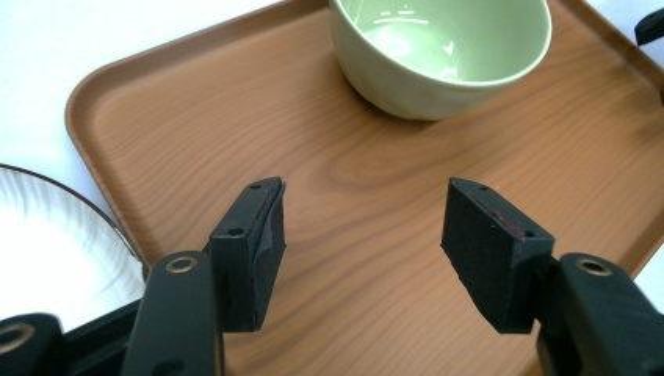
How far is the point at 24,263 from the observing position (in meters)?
0.148

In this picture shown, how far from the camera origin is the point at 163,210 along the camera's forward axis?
172 millimetres

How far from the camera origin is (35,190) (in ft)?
0.471

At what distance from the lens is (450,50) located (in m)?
0.235

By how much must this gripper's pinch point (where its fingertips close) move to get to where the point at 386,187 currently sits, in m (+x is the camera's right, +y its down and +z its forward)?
(0.022, -0.008, 0.086)

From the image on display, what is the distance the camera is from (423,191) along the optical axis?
0.203m

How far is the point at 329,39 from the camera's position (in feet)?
0.772

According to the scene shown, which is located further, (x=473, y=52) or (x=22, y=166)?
(x=473, y=52)

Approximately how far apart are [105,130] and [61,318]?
0.312 ft

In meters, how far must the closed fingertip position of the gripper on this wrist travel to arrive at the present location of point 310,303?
0.076

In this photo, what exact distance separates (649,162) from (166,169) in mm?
324

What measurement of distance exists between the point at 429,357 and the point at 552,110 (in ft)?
0.646

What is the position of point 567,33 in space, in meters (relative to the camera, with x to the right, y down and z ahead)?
(0.199, -0.131, 0.285)

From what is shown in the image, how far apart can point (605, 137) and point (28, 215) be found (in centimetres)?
35.1

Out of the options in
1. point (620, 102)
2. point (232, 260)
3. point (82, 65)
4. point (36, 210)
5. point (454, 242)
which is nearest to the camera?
point (232, 260)

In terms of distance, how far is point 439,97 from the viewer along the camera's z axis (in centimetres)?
16.6

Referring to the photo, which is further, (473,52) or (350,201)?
(473,52)

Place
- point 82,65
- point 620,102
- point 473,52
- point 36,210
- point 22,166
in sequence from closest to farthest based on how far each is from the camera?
point 36,210
point 22,166
point 82,65
point 473,52
point 620,102

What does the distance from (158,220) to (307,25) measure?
0.530ft

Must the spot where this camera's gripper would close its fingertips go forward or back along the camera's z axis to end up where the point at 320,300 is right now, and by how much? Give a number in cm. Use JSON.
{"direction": "forward", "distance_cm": 5.6}

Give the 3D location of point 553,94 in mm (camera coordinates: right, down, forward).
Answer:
(166, -70, 254)

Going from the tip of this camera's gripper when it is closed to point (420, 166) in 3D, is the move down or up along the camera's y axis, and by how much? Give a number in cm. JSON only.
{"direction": "up", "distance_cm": 2.1}

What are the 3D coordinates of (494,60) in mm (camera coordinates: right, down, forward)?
(100, -80, 210)

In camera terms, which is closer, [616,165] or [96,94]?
[96,94]

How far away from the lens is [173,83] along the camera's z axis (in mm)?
201

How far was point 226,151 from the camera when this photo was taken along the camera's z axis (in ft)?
0.626

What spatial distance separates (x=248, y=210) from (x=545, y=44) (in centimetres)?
17.6
